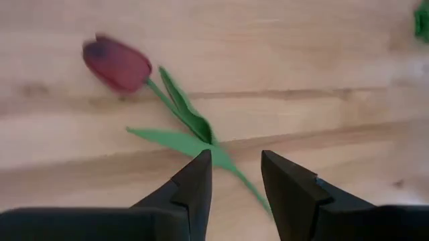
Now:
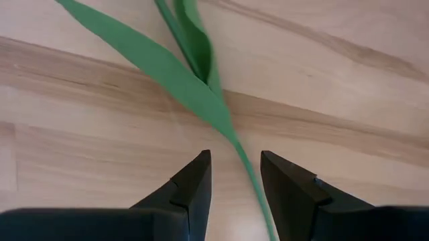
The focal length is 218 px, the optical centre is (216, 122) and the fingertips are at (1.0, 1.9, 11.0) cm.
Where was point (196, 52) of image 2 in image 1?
[198, 128]
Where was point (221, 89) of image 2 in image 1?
[218, 142]
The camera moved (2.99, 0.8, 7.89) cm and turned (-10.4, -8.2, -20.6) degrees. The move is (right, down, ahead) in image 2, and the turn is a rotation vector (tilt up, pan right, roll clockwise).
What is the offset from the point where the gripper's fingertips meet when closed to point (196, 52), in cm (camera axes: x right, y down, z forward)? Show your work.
Same point in image 1: (198, 128)
Lens distortion: small
With the camera's turn undone = (198, 128) rotated by (10.4, 8.2, 20.6) degrees = (235, 88)
Disparity in x = 235 − 196 = 39 px
Pixels from centre = 235 − 216 = 19 px
Depth = (focal length × move right − pixels from centre × move ahead) ÷ disparity = (218 × 2.99 − 19 × 7.89) ÷ 39 = (651.82 − 149.91) ÷ 39 = 501.91 ÷ 39 = 12.9 cm
Right of the camera = (x − centre x) × depth ÷ focal length = (196 − 216) × 12.9 ÷ 218 = -1.2 cm
Down from the camera = (y − centre y) × depth ÷ focal length = (52 − 122) × 12.9 ÷ 218 = -4.1 cm
Offset = (right, down, depth) − fingertips = (-1.2, -4.1, 12.9) − (1.0, 1.9, 11.0) = (-2.2, -6.0, 1.9) cm
Between the fingers? no
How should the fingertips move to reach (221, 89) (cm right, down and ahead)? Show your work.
Same point in image 1: (218, 142)
Lens distortion: small
With the camera's turn undone = (218, 142) rotated by (10.4, 8.2, 20.6) degrees = (249, 108)
Disparity in x = 249 − 221 = 28 px
Pixels from centre = 249 − 216 = 33 px
Depth = (focal length × move right − pixels from centre × move ahead) ÷ disparity = (218 × 2.99 − 33 × 7.89) ÷ 28 = (651.82 − 260.37) ÷ 28 = 391.45 ÷ 28 = 14.0 cm
Right of the camera = (x − centre x) × depth ÷ focal length = (221 − 216) × 14.0 ÷ 218 = 0.3 cm
Down from the camera = (y − centre y) × depth ÷ focal length = (89 − 122) × 14.0 ÷ 218 = -2.1 cm
Offset = (right, down, depth) − fingertips = (0.3, -2.1, 14.0) − (1.0, 1.9, 11.0) = (-0.7, -4.0, 3.0) cm
Between the fingers? no
